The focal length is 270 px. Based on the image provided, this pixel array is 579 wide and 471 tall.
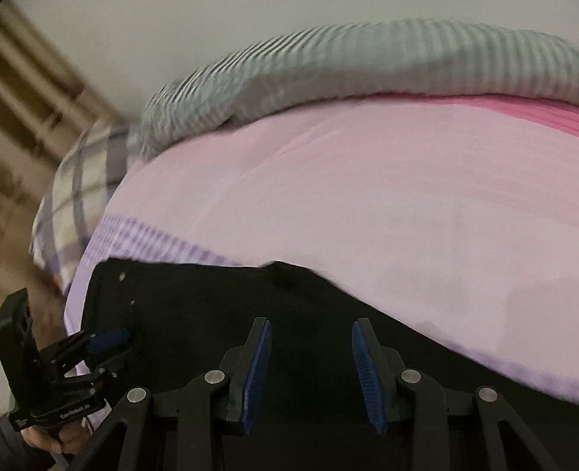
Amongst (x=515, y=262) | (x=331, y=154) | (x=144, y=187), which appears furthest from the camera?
(x=144, y=187)

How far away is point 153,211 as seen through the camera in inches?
16.50

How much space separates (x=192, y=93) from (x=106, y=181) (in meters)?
0.409

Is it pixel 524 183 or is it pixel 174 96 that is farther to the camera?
pixel 174 96

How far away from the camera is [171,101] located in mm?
428

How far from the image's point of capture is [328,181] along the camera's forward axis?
26.4 cm

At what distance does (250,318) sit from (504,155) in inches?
10.45

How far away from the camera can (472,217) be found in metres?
0.174

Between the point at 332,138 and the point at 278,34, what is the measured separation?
0.301 m

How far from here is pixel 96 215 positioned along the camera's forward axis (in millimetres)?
586

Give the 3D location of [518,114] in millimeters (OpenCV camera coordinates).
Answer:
(249, -144, 195)

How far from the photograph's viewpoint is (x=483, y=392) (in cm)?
5.5

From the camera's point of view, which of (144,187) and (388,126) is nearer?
(388,126)

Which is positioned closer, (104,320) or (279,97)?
(104,320)

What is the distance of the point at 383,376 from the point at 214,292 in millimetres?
165

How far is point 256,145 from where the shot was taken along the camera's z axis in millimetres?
360

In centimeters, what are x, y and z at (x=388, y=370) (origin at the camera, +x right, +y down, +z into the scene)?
(3.2, 4.3, 7.4)

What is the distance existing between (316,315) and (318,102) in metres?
0.296

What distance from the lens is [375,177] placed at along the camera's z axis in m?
0.238

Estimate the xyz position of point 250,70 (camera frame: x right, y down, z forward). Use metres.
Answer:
(-0.059, -0.233, 0.325)

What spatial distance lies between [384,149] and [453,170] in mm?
75

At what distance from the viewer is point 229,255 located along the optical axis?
0.275 metres

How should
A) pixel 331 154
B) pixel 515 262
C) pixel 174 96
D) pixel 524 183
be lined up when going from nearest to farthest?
pixel 515 262, pixel 524 183, pixel 331 154, pixel 174 96
